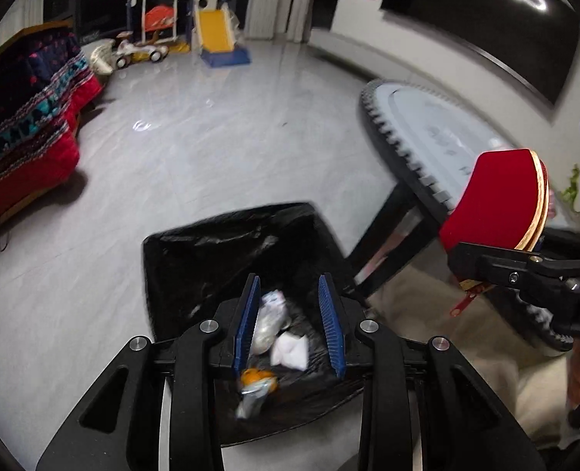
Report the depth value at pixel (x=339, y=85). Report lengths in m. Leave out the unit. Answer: 1.615
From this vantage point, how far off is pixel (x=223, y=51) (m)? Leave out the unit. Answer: 1.734
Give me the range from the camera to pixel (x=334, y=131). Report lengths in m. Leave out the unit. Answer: 1.097
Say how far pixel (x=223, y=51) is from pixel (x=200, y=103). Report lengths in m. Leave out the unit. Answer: 1.246
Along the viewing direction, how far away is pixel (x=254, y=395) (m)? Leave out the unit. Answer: 0.357
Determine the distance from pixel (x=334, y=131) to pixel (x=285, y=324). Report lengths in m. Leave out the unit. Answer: 0.955
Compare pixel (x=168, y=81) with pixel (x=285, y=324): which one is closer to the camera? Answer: pixel (x=285, y=324)
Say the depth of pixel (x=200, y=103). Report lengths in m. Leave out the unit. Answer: 1.096
